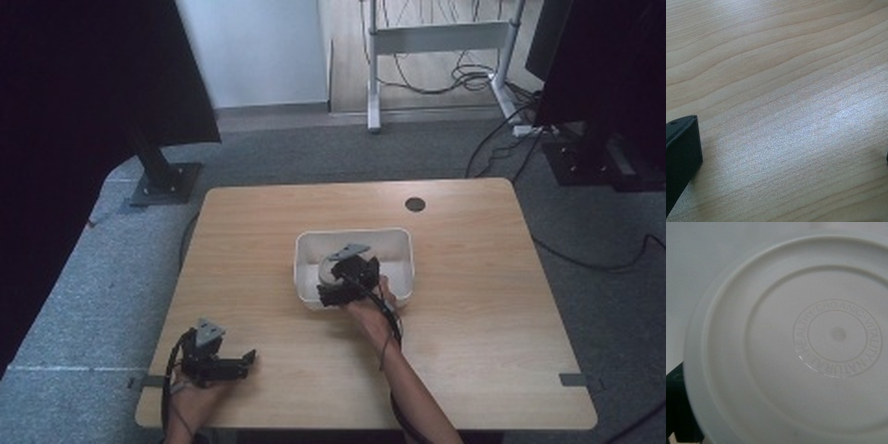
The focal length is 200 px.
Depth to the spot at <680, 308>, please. Close to 4.5 inches.
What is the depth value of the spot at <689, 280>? Around 4.4 inches.
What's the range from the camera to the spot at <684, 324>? Maybe 4.0 inches.
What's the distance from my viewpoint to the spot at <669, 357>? 4.4 inches, roughly.
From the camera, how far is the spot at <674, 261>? Roughly 4.0 inches.
